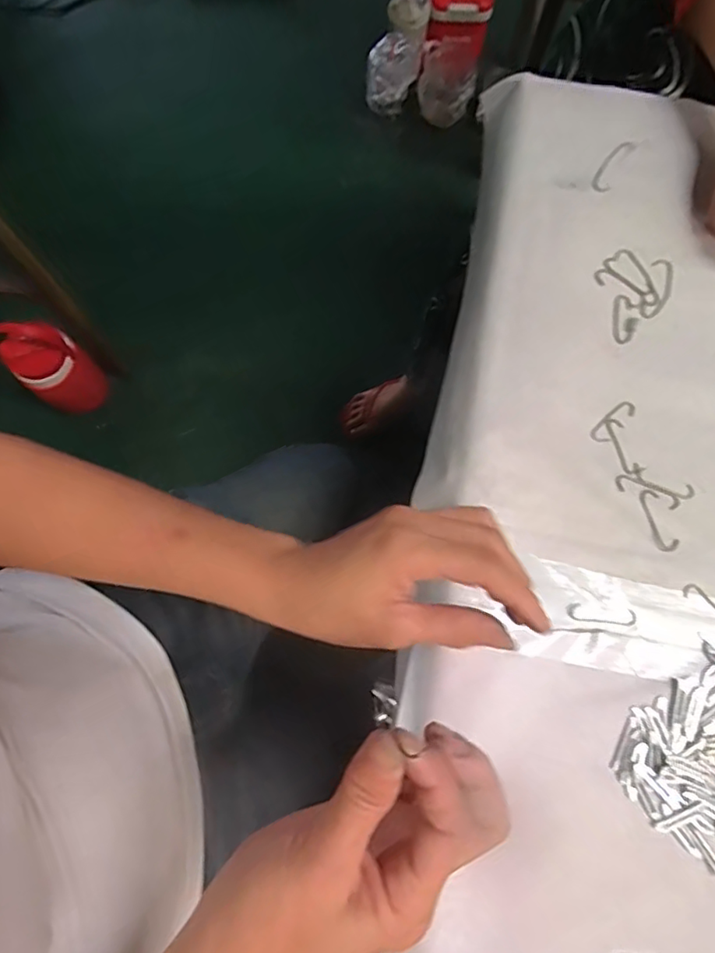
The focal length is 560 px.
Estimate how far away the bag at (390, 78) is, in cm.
136.6
